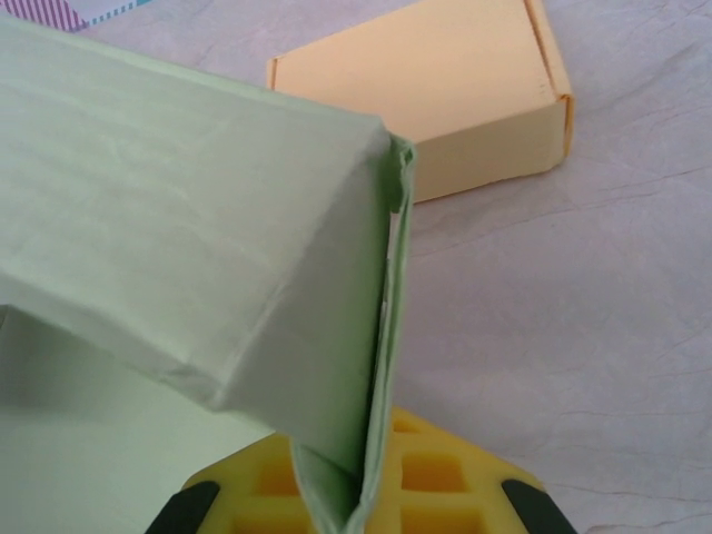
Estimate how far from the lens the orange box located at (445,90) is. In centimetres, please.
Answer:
20.3
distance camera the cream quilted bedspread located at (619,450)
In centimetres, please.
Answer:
Cream quilted bedspread not found.
